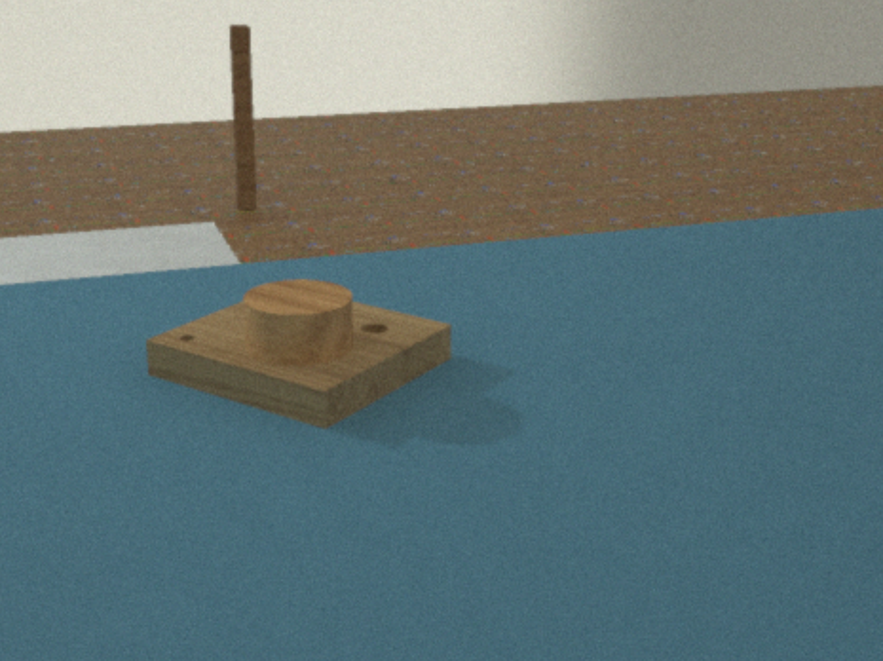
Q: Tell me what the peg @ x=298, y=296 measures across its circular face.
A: 5 centimeters.
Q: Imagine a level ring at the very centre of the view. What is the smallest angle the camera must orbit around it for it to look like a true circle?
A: 70 deg.
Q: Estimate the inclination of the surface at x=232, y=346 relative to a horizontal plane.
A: 0 deg.
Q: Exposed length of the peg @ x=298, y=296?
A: 3 centimeters.
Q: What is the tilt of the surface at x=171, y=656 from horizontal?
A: 0 deg.
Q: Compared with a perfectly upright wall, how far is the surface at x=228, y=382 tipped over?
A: 0 deg.
